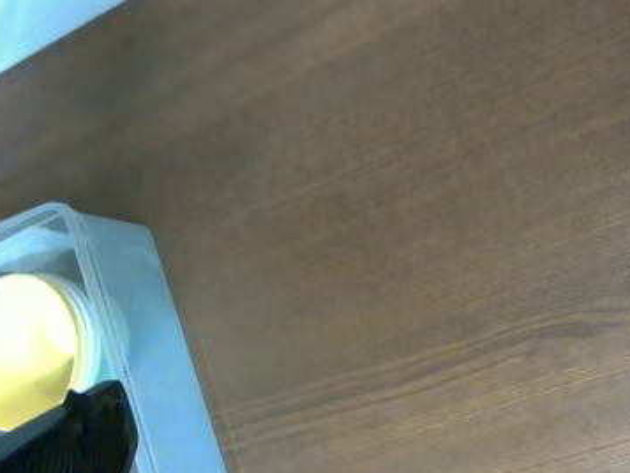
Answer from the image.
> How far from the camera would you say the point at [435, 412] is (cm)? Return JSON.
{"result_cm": 41.8}
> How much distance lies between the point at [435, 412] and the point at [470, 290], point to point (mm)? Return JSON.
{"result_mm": 93}
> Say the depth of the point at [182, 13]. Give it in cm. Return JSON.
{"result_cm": 53.0}
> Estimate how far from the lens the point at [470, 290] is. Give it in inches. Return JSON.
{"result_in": 16.2}
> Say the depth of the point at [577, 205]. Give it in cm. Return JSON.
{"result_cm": 38.1}
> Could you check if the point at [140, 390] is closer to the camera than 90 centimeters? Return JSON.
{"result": true}
